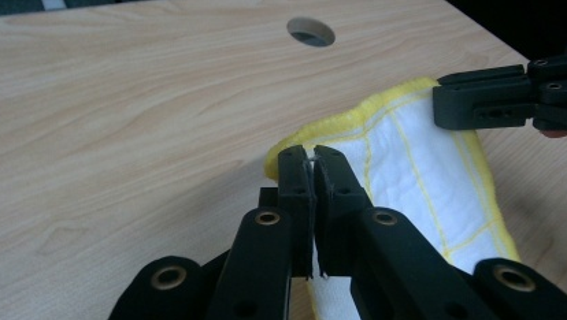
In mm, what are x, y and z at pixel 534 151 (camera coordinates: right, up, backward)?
(222, 8, -263)

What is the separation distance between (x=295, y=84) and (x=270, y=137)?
6.3 centimetres

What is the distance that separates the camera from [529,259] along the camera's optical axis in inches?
7.71

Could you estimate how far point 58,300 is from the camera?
0.128 metres

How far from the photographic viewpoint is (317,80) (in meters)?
0.253

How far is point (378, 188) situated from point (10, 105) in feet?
0.719

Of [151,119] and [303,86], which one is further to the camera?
[303,86]

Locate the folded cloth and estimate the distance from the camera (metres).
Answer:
(414,175), 0.151 metres

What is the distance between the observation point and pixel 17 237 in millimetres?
139

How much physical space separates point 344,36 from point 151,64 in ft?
0.617

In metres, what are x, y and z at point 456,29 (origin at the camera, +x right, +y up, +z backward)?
(0.215, 0.162, -0.368)

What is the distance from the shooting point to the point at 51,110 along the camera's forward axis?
0.182 metres

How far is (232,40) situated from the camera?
10.19 inches

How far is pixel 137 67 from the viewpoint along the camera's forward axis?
0.217 meters

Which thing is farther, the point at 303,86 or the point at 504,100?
the point at 303,86

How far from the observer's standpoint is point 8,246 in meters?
0.136

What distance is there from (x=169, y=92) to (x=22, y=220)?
11.3 cm
